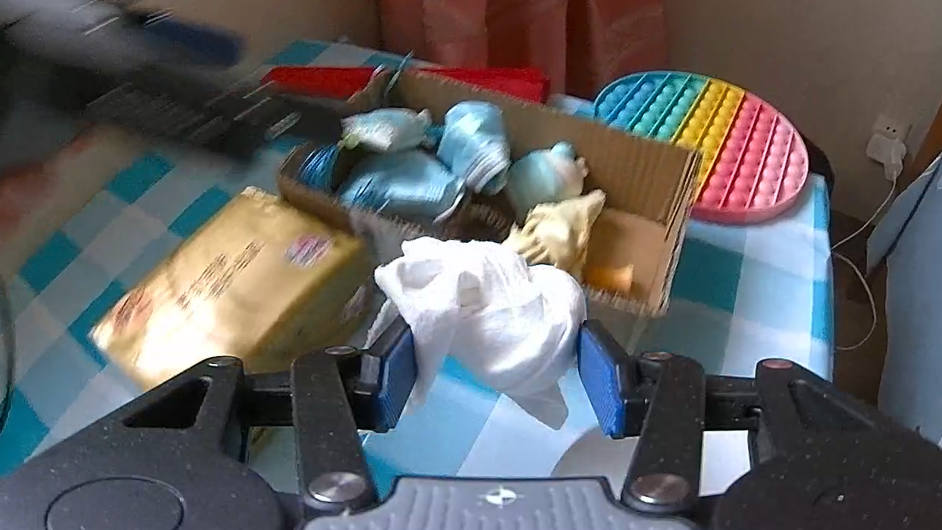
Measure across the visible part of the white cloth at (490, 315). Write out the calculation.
Actual span ≈ 4.6 cm
Endpoints: (406, 321), (585, 309)
Apparent span = √((585 − 406)² + (321 − 309)²) = 179 px
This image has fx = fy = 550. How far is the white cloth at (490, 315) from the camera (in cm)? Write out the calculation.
Distance from the camera = focal length × actual span ÷ apparent span = 550 × 4.6 ÷ 179 = 14.1 cm
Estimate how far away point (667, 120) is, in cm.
45.2
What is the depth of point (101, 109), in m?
0.12
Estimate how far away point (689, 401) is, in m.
0.08
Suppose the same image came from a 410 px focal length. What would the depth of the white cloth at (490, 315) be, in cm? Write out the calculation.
Distance from the camera = focal length × actual span ÷ apparent span = 410 × 4.6 ÷ 179 = 10.5 cm
